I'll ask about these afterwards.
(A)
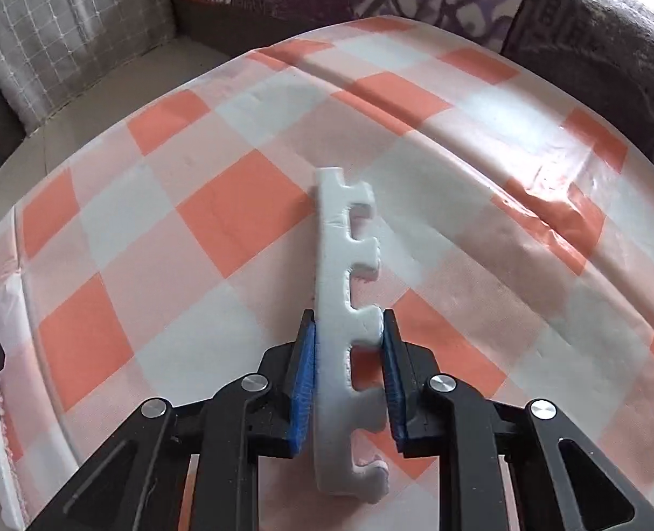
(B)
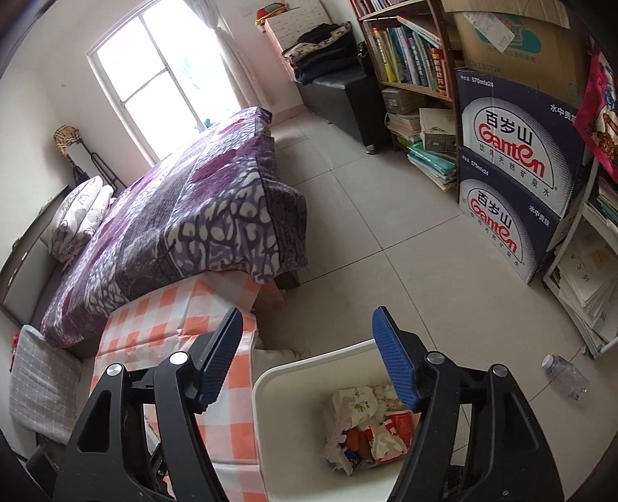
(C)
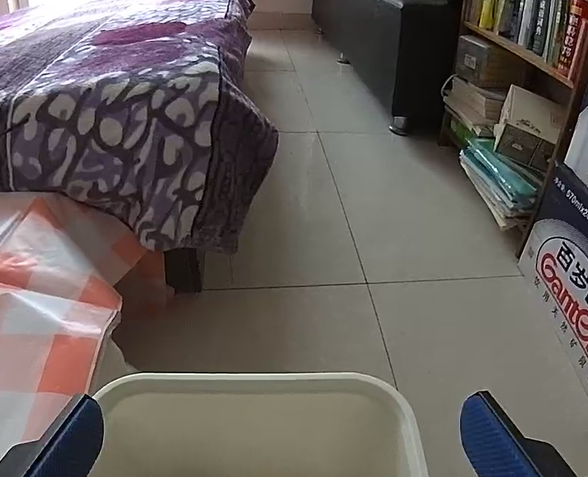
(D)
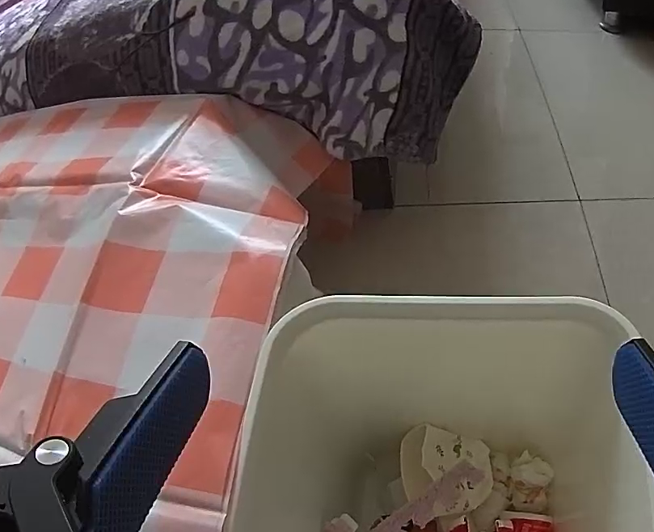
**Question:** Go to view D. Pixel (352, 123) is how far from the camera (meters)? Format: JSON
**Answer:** {"answer_m": 0.508}

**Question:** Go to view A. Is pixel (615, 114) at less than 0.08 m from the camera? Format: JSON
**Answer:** {"answer": false}

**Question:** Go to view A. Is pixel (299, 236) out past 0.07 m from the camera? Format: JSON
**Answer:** {"answer": true}

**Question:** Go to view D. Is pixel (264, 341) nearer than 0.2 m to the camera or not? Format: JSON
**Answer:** {"answer": false}

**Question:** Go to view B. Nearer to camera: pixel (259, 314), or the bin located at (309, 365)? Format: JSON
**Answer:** {"answer": "bin located at (309, 365)"}

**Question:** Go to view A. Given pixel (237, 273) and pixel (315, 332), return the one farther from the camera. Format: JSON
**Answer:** {"answer": "pixel (237, 273)"}

